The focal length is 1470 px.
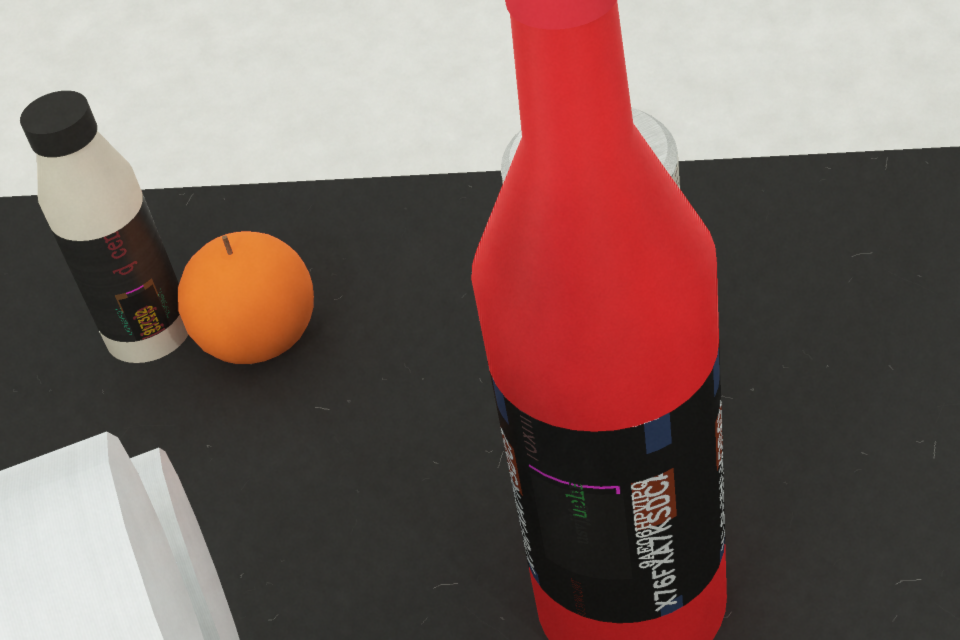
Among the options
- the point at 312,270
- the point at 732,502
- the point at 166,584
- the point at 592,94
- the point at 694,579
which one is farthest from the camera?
the point at 312,270

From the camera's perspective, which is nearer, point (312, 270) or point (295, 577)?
point (295, 577)

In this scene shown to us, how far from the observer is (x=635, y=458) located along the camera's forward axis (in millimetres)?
466

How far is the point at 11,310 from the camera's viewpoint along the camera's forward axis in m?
0.76

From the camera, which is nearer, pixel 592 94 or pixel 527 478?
pixel 592 94

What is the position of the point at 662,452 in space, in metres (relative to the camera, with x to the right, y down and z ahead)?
(0.058, 0.042, 0.468)

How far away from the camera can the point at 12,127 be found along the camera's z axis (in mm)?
2048

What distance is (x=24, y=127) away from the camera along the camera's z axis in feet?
2.06

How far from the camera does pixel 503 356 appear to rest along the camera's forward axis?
1.483ft

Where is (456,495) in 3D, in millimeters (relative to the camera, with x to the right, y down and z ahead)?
(-10, 76, 635)

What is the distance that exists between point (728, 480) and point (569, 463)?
170mm

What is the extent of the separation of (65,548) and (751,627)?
0.36 metres

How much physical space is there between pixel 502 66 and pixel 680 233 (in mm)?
1591

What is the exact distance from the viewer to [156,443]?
26.75 inches

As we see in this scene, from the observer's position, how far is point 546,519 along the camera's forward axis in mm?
503

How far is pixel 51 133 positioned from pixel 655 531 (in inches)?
12.29

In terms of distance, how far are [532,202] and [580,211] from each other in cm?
1.5

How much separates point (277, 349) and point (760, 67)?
135.4 centimetres

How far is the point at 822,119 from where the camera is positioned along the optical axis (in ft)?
5.98

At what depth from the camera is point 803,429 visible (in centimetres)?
63.4

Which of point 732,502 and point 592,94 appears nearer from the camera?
point 592,94

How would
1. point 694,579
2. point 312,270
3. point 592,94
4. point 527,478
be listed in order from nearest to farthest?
point 592,94 → point 527,478 → point 694,579 → point 312,270

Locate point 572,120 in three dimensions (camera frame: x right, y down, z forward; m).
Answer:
(0.025, -0.054, 0.396)
